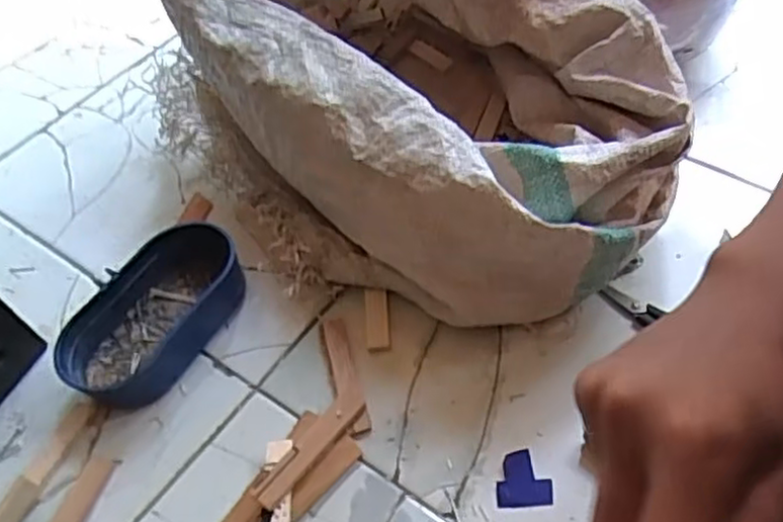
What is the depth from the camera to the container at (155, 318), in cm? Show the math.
Edge pixels: (228, 235), (77, 391)
Real size parallel to the image plane ≈ 17.3 cm
Size in pixels = sqrt((228 - 77)^2 + (391 - 235)^2) = 217 px
Focal length ≈ 710 px
Distance from the camera = focal length * real size / size in pixels = 710 * 17.3 / 217 = 56.6 cm
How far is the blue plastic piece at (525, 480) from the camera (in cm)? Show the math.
Edge pixels: (524, 448), (524, 508)
Real size parallel to the image plane ≈ 4.2 cm
Size in pixels = 508 - 448 = 60 px
Distance from the camera = focal length * real size / size in pixels = 710 * 4.2 / 60 = 49.7 cm
